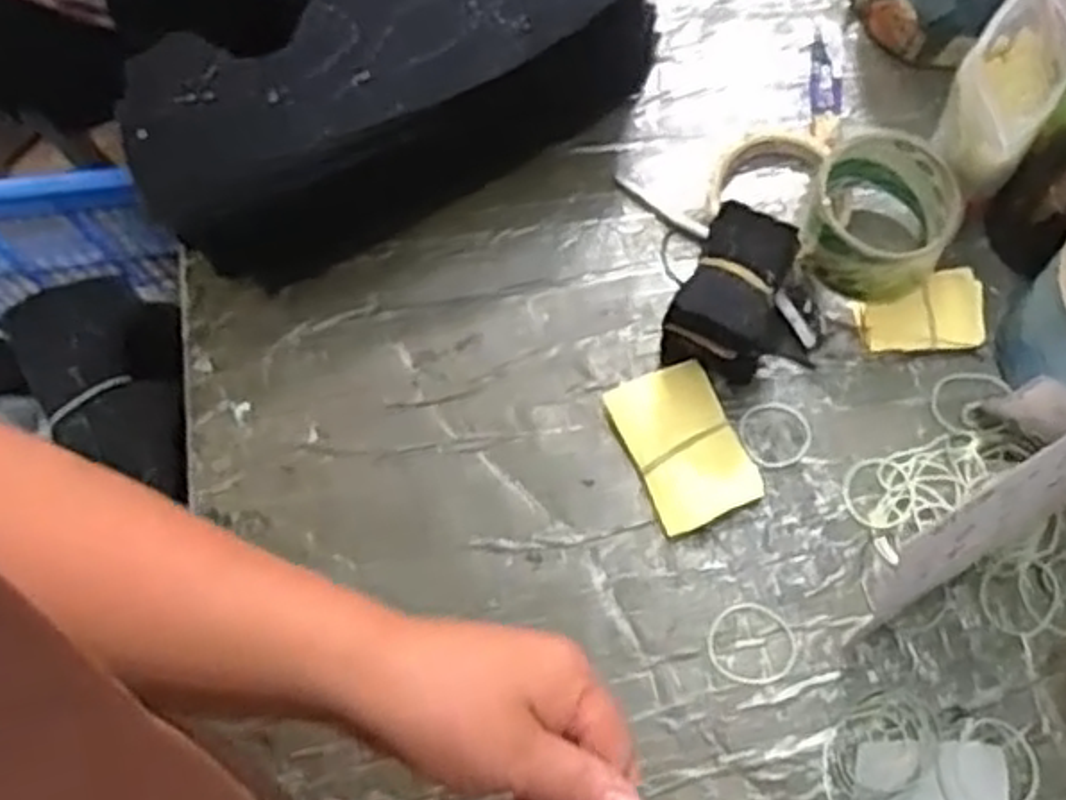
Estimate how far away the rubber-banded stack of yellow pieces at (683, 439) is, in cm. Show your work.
Edge pixels: (648, 372), (721, 520)
Physical span ≈ 9.8 cm
Span in pixels = sqrt((721 - 648)^2 + (520 - 372)^2) = 165 px
Focal length ≈ 1060 px
Depth = focal length * physical span / span in pixels = 1060 * 9.8 / 165 = 63.0 cm
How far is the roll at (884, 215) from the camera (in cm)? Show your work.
Edge pixels: (883, 127), (883, 302)
Physical span ≈ 10.7 cm
Span in pixels = 302 - 127 = 175 px
Depth = focal length * physical span / span in pixels = 1060 * 10.7 / 175 = 64.8 cm
